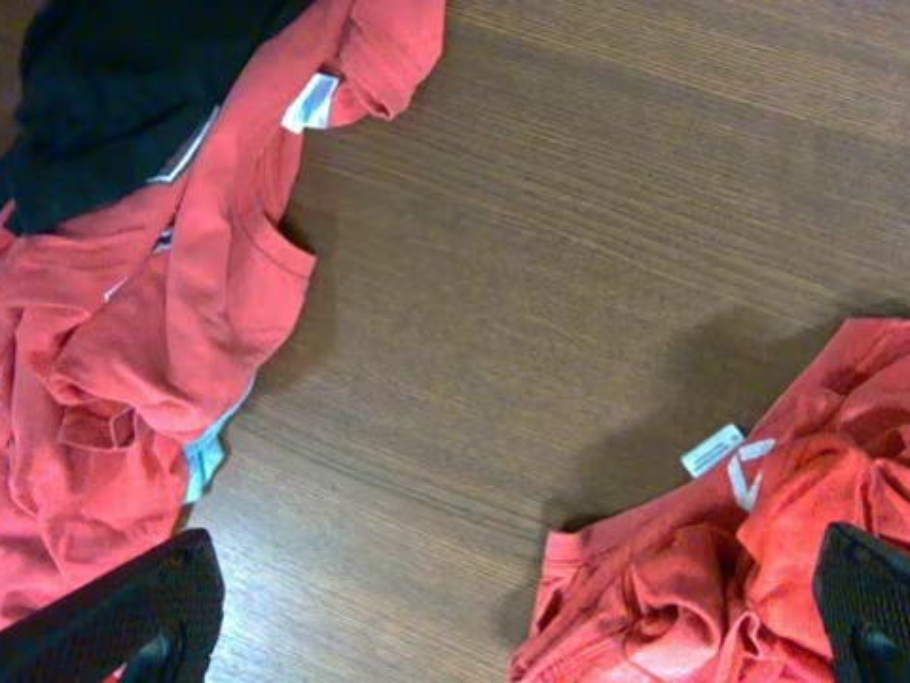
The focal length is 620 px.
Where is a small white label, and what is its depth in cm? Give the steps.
Pixel: (725, 439)
Opposite edges: (686, 469), (740, 431)
Span in the image = √((740 − 686)² + (469 − 431)²) = 66 px
True span ≈ 3.4 cm
Depth = focal length × true span ÷ span in the image = 620 × 3.4 ÷ 66 = 31.9 cm
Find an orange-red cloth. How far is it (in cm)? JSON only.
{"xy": [97, 338], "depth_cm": 29.7}
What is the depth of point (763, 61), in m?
0.332
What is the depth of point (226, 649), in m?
0.352
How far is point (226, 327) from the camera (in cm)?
32.0
